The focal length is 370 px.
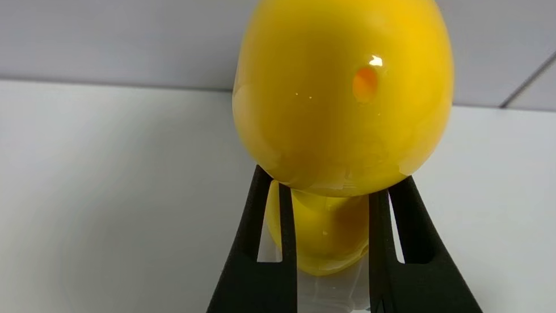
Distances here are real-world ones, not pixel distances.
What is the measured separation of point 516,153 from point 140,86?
0.790 feet

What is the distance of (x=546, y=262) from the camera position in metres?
0.194

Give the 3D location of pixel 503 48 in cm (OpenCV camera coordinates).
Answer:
(11.3, -5.4, 18.0)

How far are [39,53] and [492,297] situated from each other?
288mm

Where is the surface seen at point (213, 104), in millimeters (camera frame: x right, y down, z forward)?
(-41, -33, 240)

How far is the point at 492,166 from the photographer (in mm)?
217

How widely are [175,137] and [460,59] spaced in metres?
0.169

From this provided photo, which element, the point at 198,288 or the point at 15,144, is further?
the point at 15,144

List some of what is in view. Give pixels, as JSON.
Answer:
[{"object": "yellow duck", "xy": [343, 76]}]

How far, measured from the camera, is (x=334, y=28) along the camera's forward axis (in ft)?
0.278

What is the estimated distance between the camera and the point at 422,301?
76 millimetres

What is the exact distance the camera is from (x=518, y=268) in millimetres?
193

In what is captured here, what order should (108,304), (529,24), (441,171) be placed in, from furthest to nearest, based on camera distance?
1. (441,171)
2. (108,304)
3. (529,24)

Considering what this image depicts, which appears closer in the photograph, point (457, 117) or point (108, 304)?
point (108, 304)

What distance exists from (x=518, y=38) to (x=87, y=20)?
213 mm

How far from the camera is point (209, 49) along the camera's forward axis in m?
0.205

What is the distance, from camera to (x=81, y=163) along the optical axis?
0.736 ft

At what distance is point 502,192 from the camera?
0.210 metres
